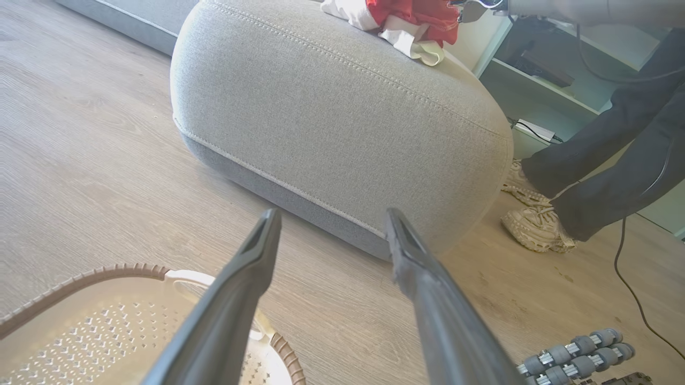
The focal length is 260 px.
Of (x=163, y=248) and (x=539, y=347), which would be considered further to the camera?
(x=539, y=347)

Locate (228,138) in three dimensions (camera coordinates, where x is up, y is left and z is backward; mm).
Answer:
(80, 191, -447)

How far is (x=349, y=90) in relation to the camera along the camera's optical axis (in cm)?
36.0

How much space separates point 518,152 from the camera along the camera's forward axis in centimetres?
152.1

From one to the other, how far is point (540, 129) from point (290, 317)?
176.3 cm

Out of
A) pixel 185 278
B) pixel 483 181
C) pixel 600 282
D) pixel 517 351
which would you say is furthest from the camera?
pixel 600 282

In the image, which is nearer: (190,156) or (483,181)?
(483,181)

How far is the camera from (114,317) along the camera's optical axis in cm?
24.0

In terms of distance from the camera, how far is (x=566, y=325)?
0.62 metres

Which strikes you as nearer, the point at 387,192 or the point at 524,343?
the point at 387,192

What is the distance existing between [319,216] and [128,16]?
1018 mm

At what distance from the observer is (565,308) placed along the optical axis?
67.0cm

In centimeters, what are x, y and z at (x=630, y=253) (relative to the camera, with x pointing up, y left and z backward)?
(-31.0, -131.7, -111.9)

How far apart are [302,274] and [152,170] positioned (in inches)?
14.72

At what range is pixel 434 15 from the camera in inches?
14.93

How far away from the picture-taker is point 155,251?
40.8cm

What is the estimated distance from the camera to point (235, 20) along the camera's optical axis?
37.2 centimetres

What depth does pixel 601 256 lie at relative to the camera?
0.99m

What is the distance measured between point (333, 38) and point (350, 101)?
9.7cm

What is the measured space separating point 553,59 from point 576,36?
13.6cm

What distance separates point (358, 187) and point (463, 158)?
156 millimetres

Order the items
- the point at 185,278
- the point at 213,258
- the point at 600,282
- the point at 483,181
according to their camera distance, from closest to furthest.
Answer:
the point at 185,278 → the point at 483,181 → the point at 213,258 → the point at 600,282

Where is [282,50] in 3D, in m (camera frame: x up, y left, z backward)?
(0.190, 0.082, -0.367)
